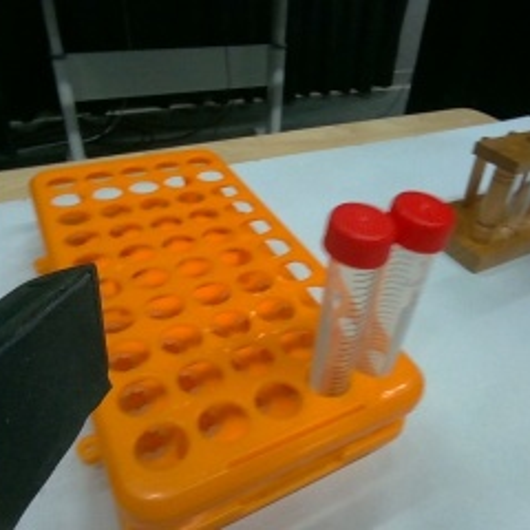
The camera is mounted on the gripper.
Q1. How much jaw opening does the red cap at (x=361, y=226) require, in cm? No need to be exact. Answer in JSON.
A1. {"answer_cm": 2}

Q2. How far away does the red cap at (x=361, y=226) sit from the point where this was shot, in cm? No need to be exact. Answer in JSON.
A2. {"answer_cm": 14}

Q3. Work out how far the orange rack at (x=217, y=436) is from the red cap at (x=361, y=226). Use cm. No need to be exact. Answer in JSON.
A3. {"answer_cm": 9}

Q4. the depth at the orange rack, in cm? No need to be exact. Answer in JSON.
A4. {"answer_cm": 17}

